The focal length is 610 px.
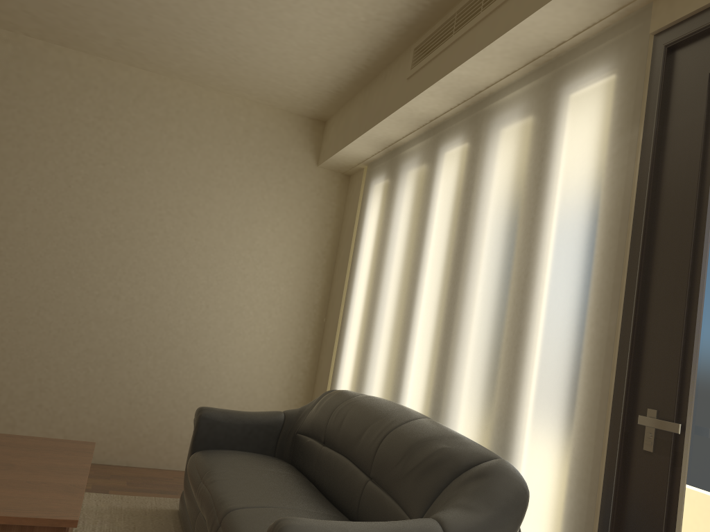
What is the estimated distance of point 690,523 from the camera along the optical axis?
1782 millimetres

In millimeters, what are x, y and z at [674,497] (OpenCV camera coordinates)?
(949, 686, 1824)

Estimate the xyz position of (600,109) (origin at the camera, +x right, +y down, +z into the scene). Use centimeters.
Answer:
(96, -61, 239)

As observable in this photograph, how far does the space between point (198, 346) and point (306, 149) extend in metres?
1.86

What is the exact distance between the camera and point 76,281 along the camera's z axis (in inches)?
179

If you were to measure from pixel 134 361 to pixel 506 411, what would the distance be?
10.2 ft

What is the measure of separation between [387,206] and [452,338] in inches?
57.2

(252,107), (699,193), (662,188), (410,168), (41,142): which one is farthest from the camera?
(252,107)

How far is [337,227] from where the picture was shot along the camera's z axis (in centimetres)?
528

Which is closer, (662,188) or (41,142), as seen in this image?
(662,188)

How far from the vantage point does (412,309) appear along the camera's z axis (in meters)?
3.62

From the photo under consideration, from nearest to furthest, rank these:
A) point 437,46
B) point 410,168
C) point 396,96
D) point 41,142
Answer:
point 437,46
point 396,96
point 410,168
point 41,142

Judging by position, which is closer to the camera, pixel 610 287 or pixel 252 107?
pixel 610 287

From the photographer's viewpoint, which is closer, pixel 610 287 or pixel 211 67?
pixel 610 287

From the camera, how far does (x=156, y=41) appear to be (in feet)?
13.9

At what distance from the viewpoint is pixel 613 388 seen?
6.82 ft

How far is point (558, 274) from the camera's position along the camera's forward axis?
243 centimetres

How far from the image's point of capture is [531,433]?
2.40m

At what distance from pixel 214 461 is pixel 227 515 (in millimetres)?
811

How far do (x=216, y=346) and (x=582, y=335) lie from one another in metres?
3.28

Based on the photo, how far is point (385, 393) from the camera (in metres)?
3.74

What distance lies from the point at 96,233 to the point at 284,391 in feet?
6.29

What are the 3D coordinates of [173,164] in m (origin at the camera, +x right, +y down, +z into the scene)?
(-1.43, -0.80, 4.84)
